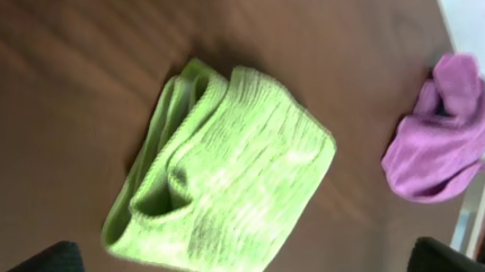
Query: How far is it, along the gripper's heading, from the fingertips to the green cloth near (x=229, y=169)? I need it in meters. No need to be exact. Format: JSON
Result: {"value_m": 0.11}
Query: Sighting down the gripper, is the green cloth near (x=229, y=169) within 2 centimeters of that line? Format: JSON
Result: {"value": false}
